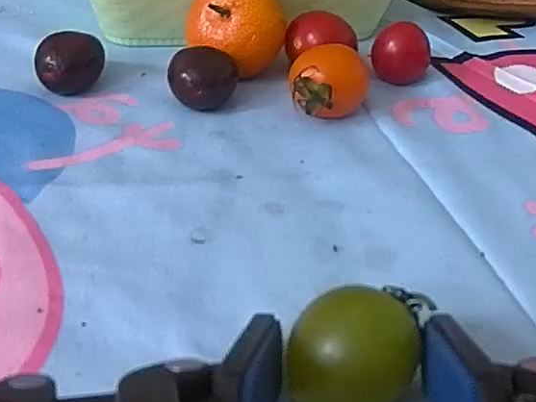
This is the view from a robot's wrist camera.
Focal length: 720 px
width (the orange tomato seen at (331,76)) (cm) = 2.9
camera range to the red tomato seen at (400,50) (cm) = 28.9
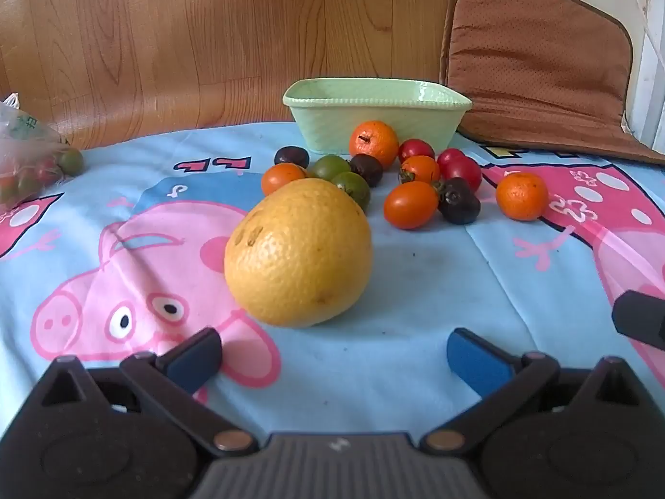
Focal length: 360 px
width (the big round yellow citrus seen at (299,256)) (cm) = 6.1
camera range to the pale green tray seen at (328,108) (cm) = 28.1
